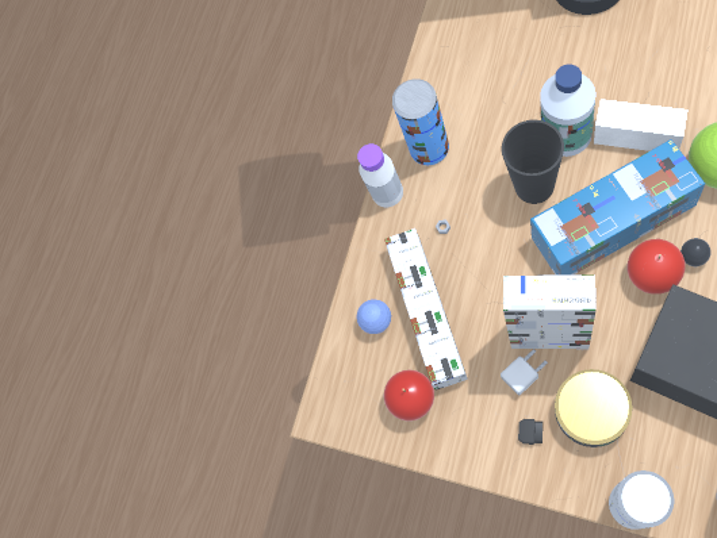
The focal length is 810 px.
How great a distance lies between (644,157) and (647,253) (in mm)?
117

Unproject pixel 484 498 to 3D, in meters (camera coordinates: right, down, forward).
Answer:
(0.254, 0.461, 1.614)

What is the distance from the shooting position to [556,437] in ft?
3.041

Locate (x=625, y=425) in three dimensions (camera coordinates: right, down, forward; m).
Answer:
(0.296, 0.173, 0.882)

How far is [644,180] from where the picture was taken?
0.932 meters

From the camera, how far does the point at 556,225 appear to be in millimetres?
939

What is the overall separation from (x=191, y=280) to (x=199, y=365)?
20.6 centimetres

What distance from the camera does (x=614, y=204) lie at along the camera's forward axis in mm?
931

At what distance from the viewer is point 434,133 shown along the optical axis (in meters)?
0.998

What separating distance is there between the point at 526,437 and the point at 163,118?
146.3 cm

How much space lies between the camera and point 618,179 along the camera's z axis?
3.081 ft

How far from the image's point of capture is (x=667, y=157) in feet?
3.065

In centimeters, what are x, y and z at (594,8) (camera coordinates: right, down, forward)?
(31.5, -34.7, 107.4)

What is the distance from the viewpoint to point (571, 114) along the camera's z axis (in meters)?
0.939

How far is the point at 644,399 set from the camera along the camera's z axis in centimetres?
91.8
